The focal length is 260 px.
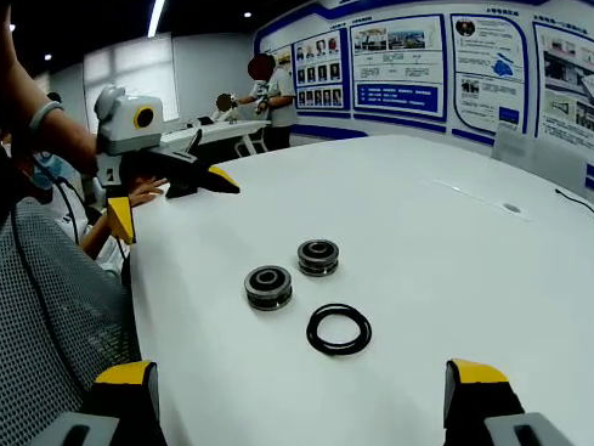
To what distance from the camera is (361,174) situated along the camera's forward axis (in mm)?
546

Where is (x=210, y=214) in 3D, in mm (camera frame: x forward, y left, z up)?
(399, 139, 15)

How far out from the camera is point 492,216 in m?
0.35

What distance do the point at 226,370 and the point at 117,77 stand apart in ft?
15.93

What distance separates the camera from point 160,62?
330.3cm

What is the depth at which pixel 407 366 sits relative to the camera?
0.15 meters

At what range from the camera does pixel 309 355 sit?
166 mm

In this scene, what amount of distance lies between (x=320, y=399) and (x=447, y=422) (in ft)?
0.31

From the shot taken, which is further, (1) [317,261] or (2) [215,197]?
(2) [215,197]

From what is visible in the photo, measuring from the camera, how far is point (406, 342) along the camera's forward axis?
167 millimetres

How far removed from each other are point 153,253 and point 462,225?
43.5 cm

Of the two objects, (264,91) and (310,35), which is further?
(310,35)

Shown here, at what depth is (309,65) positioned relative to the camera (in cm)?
303.9

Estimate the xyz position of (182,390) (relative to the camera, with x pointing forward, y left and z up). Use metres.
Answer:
(0.137, 0.080, -0.114)

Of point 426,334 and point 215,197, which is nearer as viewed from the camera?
point 426,334

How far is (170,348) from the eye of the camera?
6.72 inches

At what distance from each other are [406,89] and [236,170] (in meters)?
2.21
